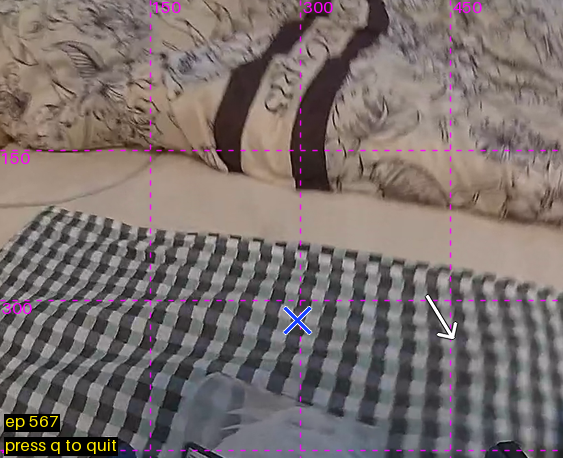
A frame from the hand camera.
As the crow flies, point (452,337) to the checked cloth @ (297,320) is 11 centimeters.
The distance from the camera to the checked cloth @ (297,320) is 27 centimeters.
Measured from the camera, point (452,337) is 26 centimeters away.
